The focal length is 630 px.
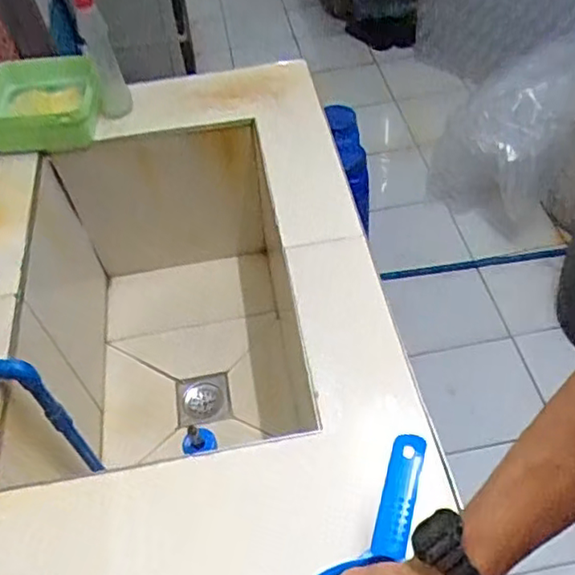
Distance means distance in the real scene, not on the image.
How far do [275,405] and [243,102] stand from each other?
590mm

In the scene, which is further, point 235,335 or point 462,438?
point 462,438

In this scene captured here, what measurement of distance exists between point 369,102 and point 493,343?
54.60 inches

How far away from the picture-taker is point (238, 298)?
1.38 m

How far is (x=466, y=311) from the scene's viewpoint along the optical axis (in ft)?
6.44

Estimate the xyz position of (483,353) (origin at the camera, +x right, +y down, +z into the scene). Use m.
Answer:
(0.536, 0.181, 1.704)

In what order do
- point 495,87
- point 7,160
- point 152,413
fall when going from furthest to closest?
point 495,87 → point 152,413 → point 7,160

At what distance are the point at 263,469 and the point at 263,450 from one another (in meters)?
0.02

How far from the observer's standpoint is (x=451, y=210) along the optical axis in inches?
85.50

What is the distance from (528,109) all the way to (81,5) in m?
1.26

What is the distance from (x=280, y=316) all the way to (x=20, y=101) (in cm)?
66.3

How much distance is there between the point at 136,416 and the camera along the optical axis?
4.097ft

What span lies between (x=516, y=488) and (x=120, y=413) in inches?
37.26

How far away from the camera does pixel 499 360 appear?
5.531ft

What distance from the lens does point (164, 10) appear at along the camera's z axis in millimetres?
2538

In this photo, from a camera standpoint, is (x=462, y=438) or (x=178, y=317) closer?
(x=178, y=317)

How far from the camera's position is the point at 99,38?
1183 mm

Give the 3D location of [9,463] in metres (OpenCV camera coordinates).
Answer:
(-0.416, 0.264, 0.955)

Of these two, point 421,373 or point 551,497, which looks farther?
point 421,373

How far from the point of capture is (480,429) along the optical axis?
5.193ft

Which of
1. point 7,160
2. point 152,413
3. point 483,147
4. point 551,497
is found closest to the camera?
point 551,497

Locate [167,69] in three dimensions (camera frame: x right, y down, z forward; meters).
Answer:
(-0.484, -0.880, 2.594)

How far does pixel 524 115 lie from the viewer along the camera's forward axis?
5.978ft
